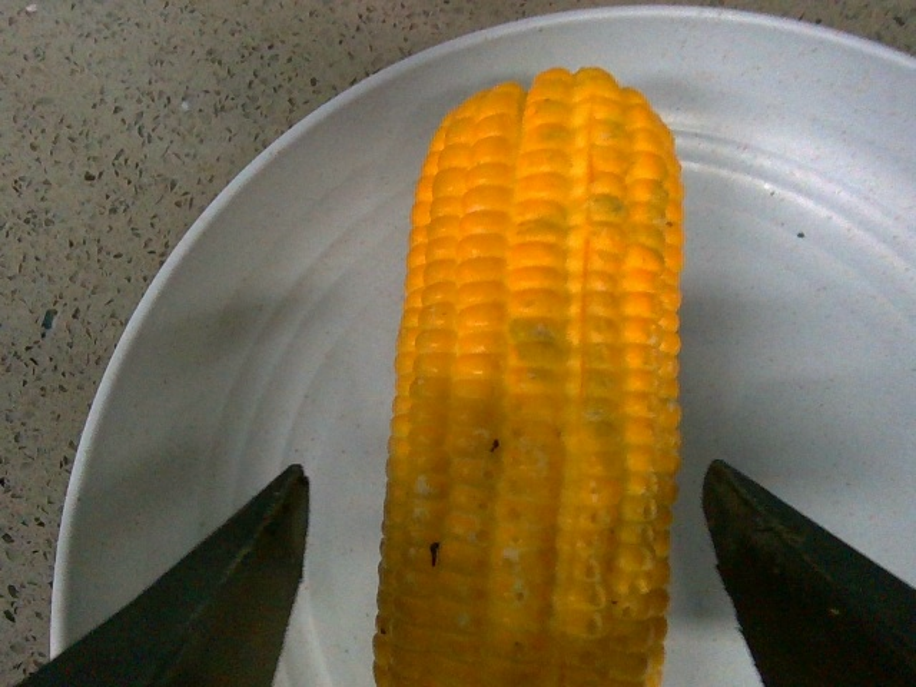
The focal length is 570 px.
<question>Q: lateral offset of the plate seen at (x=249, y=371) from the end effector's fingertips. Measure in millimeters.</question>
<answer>Measured sideways from the fingers, the position of the plate seen at (x=249, y=371) is 53 mm to the left.</answer>
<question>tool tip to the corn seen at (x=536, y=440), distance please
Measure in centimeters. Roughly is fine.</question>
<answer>Right now, the corn seen at (x=536, y=440) is 2 cm from the gripper tips.</answer>
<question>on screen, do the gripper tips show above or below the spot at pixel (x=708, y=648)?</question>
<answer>The gripper tips appear above the spot at pixel (x=708, y=648) in the photo.</answer>
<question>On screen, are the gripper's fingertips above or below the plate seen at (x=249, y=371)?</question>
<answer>In the picture, the gripper's fingertips are below the plate seen at (x=249, y=371).</answer>
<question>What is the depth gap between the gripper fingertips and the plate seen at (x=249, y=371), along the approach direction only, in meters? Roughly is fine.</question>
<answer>The plate seen at (x=249, y=371) lies ahead of the gripper tips, along the gripper axis, by 0.03 m.</answer>
